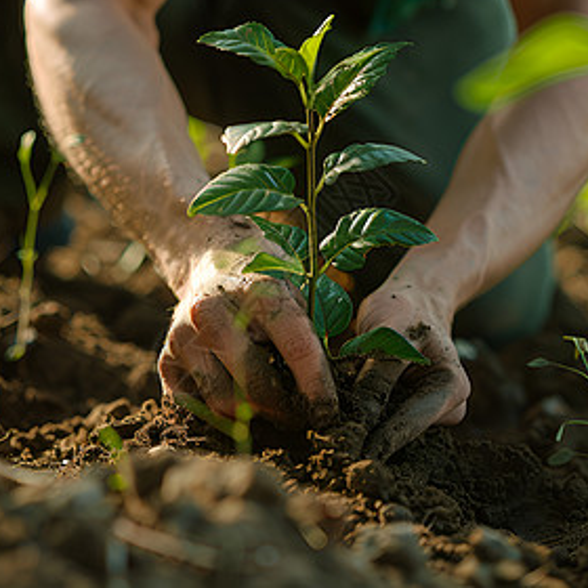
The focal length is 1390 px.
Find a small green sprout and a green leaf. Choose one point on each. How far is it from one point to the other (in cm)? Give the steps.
Small green sprout: at (280, 181), depth ≈ 81.8 cm
Green leaf: at (561, 57), depth ≈ 57.7 cm
Difference in the image plane ≈ 12.1 cm
Depth difference = 81.8 - 57.7 = 24.1 cm
Total distance = √(difference in the image plane² + depth difference²) = √(12.1² + 24.1²) = 27.0 cm
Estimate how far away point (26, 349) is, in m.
1.127
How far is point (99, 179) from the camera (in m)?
0.976
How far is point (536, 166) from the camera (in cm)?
107.5
